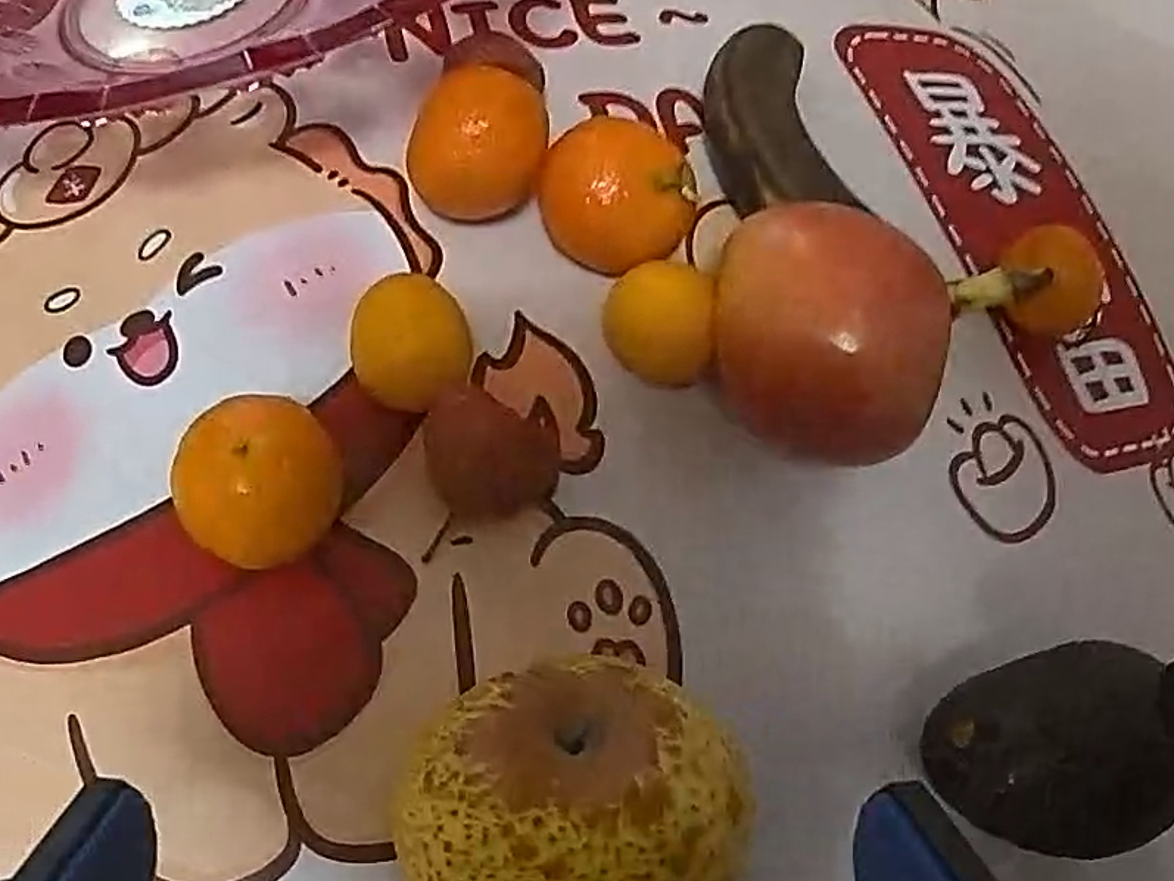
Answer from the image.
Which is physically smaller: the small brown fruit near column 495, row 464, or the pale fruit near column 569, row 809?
the small brown fruit
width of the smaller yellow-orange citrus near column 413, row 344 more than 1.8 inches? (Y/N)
N
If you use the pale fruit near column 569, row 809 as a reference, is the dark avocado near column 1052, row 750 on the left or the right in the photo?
right
